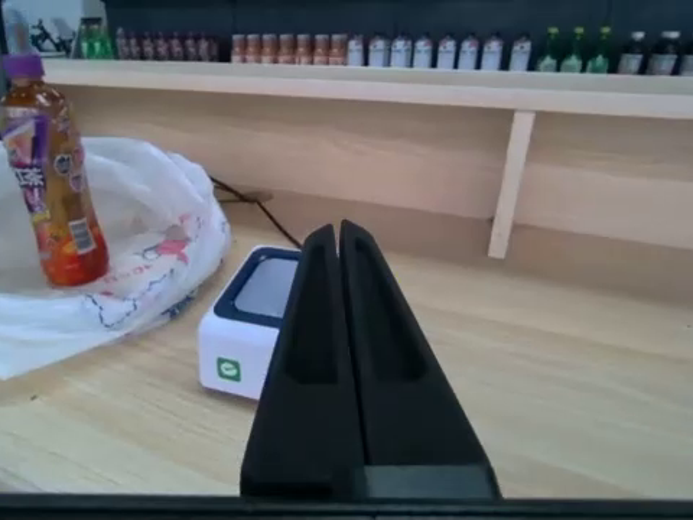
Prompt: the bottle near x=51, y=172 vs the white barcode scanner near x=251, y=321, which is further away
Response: bottle

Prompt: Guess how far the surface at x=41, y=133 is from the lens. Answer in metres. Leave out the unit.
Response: 0.400

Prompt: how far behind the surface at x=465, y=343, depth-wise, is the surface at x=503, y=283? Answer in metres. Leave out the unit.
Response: 0.086

